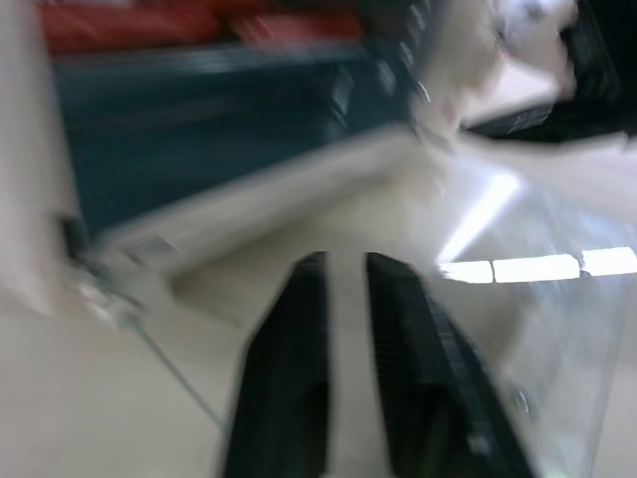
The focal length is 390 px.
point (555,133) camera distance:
17.8 cm
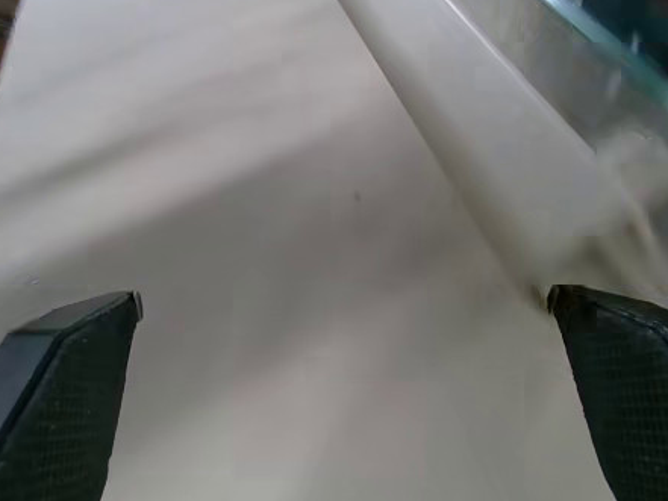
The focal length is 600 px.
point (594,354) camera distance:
8.9 cm
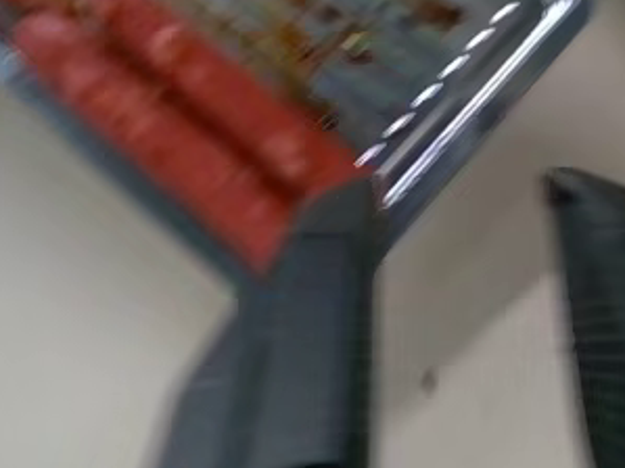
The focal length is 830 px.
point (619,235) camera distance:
7.4 cm
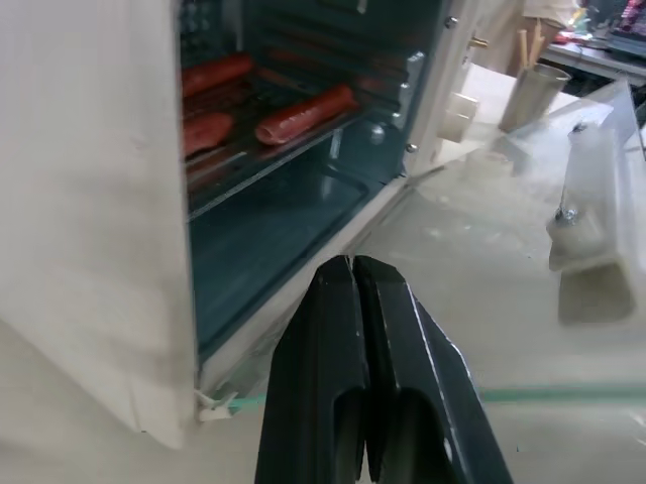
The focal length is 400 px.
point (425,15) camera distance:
26.4 cm
